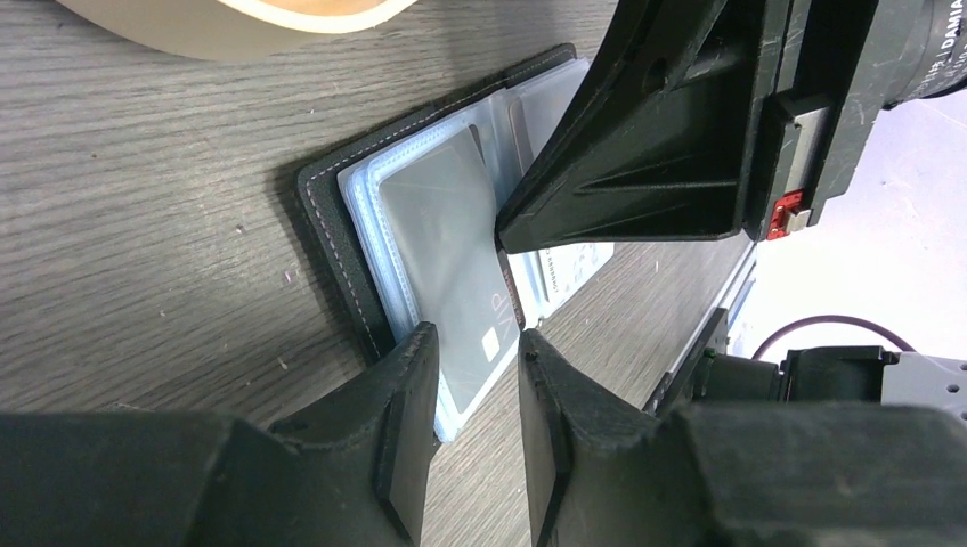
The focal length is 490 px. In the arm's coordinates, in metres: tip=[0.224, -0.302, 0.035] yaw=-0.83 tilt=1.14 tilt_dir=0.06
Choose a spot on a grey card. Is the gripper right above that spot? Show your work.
Grey card: pixel (445, 239)
Where the gripper would land: (420, 327)
Offset right in the picture ≈ 0.001 m
Offset up in the picture ≈ 0.029 m
Picture right, in the arm's axes = (cos(yaw), sin(yaw)) = (cos(-0.83), sin(-0.83)) = (0.675, -0.738)
Picture up, in the arm's axes = (-sin(yaw), cos(yaw)) = (0.738, 0.675)
Move = offset right * picture right + offset up * picture up = 0.001 * (0.675, -0.738) + 0.029 * (0.738, 0.675) = (0.022, 0.019) m
Goal = tip + move = (0.224, -0.302) + (0.022, 0.019) = (0.246, -0.283) m
Length of the move = sqrt(0.022^2 + 0.019^2) = 0.029 m
Lined up (within 0.02 m)? 0.029 >= 0.02, so no
